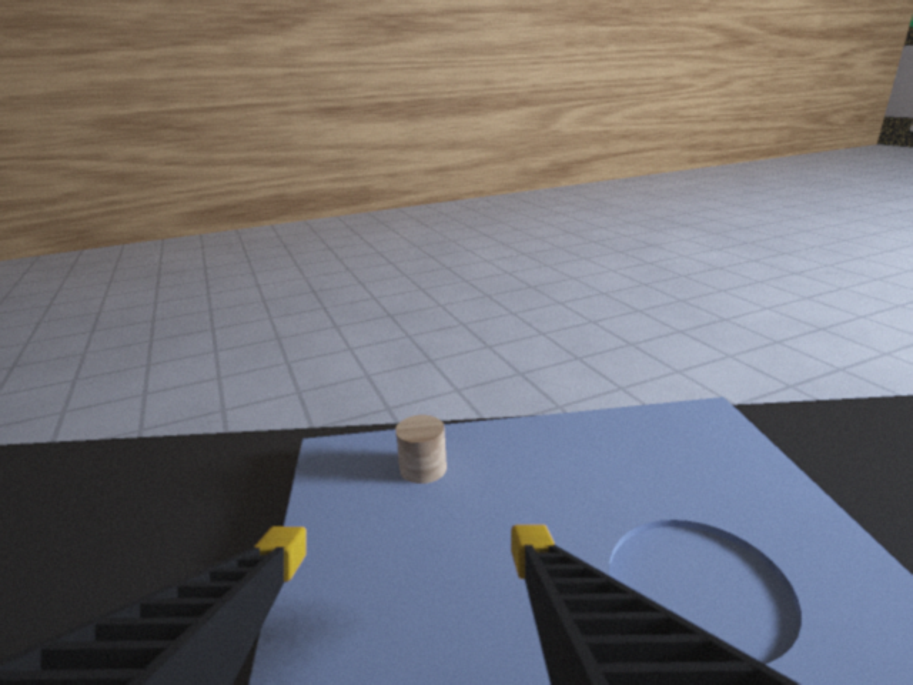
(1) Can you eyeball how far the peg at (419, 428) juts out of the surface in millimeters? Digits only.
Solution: 19
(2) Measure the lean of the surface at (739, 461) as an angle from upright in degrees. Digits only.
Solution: 90
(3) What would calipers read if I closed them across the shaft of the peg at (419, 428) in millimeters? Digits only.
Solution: 18
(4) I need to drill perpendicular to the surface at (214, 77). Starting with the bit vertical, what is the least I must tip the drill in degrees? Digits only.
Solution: 90
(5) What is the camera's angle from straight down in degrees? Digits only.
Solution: 64
